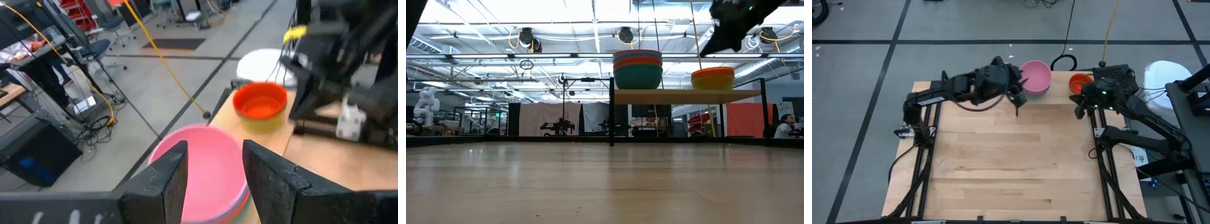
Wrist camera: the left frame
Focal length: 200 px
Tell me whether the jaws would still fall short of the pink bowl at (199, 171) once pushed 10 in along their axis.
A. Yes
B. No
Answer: B. No
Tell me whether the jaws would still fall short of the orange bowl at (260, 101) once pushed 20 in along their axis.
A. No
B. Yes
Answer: A. No
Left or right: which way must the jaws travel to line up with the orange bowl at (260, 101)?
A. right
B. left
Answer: A. right
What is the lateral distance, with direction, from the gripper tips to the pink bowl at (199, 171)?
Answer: 1.3 cm left.
